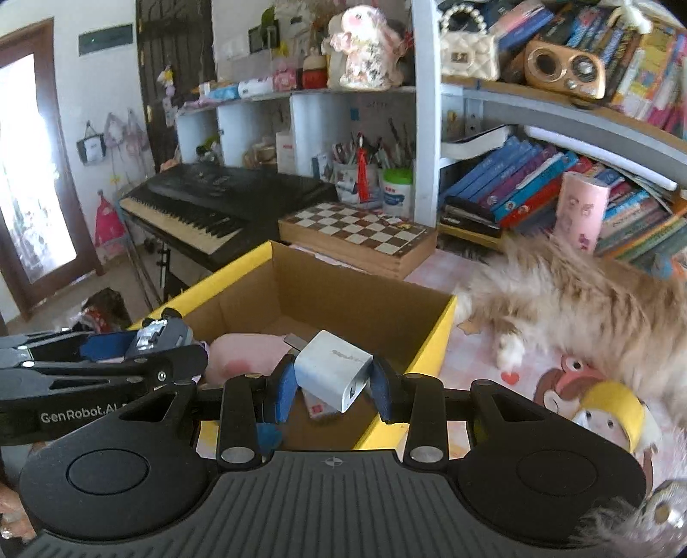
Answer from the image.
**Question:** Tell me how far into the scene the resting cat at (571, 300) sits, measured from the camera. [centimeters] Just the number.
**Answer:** 32.2

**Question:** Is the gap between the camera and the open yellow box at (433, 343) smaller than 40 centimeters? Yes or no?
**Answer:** Yes

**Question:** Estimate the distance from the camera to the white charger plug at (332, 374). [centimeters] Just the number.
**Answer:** 12.0

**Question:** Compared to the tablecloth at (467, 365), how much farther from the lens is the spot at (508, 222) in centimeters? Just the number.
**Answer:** 19.8

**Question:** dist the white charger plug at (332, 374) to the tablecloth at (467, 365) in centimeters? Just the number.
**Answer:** 29.6

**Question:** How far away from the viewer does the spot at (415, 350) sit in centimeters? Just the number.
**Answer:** 33.1

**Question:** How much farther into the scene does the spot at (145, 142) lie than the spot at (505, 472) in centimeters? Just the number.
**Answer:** 196.3

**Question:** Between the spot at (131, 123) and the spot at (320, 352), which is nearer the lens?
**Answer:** spot at (320, 352)

